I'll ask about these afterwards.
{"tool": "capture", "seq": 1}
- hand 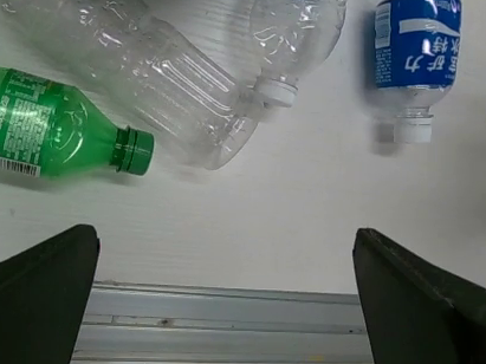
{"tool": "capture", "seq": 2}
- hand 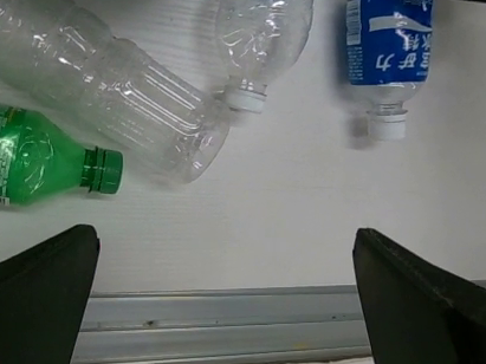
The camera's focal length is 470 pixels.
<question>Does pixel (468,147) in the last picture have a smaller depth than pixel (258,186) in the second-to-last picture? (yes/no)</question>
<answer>No</answer>
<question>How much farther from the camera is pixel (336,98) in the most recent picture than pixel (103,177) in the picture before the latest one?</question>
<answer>65 millimetres</answer>
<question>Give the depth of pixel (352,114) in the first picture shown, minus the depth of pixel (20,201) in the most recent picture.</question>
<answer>120 millimetres</answer>
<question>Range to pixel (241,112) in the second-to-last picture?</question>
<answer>322 millimetres</answer>
